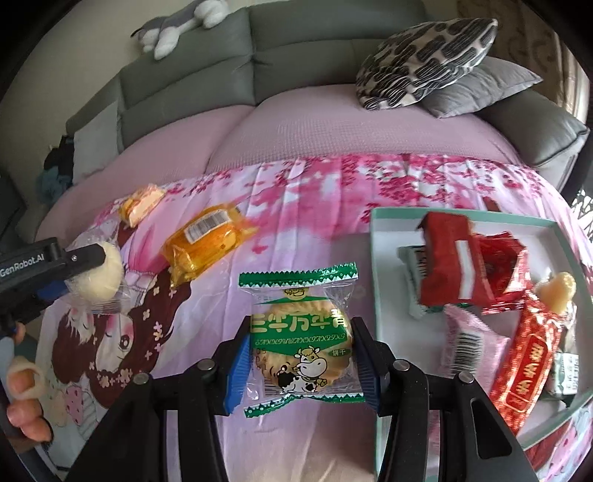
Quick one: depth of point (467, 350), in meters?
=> approximately 0.109m
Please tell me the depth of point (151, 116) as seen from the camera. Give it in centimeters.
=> approximately 73.4cm
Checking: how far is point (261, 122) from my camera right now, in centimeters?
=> approximately 45.9cm
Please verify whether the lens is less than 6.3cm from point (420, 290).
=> no
